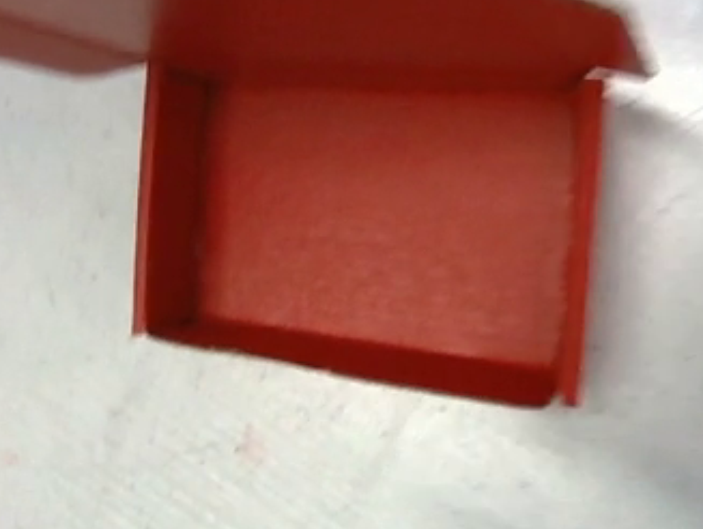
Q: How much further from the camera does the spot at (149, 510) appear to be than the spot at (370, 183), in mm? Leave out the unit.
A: 42
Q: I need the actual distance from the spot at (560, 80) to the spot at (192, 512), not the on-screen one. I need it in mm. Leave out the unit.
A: 173
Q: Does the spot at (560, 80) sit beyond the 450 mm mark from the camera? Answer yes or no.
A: No
